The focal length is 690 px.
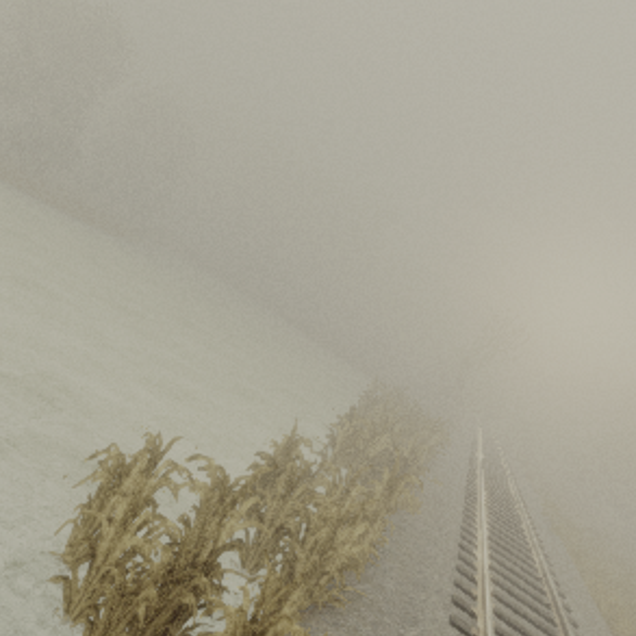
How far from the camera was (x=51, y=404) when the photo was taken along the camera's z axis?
1122 cm

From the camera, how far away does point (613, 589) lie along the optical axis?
75.5ft

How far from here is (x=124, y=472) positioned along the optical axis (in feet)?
22.7

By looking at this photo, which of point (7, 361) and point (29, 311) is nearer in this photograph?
point (7, 361)

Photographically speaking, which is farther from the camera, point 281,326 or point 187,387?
point 281,326

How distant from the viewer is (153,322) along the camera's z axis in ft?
79.7

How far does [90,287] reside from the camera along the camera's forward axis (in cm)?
2346

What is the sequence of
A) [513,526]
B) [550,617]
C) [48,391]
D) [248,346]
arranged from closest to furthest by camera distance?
[48,391]
[550,617]
[513,526]
[248,346]

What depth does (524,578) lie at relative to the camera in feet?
50.8

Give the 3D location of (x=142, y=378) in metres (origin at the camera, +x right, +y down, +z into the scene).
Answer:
(-4.29, 1.43, 16.32)

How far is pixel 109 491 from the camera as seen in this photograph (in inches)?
270

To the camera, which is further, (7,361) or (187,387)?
(187,387)

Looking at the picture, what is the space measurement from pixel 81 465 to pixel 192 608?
4026 millimetres

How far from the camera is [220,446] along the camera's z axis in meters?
15.0

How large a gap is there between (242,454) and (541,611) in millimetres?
6432

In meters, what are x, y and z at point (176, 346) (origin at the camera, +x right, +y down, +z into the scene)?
(-4.82, 0.91, 22.77)

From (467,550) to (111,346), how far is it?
9.60 metres

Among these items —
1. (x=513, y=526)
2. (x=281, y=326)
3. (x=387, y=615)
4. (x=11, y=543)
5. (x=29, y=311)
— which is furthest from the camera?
(x=281, y=326)

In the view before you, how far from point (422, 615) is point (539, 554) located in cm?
962

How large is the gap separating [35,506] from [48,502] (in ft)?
0.92

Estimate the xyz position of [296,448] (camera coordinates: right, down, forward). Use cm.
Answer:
(-46, 222, 1218)
